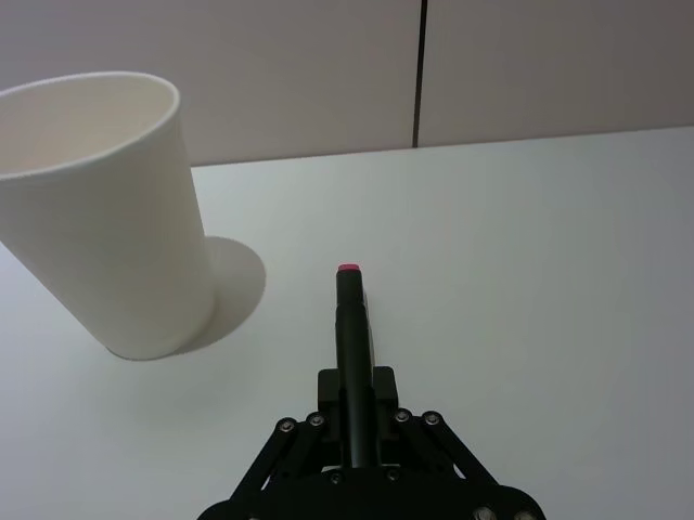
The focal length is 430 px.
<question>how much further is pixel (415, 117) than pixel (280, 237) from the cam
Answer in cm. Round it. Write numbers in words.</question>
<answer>seven centimetres</answer>
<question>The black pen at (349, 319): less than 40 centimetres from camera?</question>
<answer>yes</answer>
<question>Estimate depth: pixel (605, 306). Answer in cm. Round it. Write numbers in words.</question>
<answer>twenty-three centimetres</answer>
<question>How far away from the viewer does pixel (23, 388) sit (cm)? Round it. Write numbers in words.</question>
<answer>twenty-one centimetres</answer>
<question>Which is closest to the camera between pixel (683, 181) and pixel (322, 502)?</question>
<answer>pixel (322, 502)</answer>
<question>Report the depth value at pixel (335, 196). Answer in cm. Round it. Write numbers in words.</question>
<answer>thirty-two centimetres</answer>
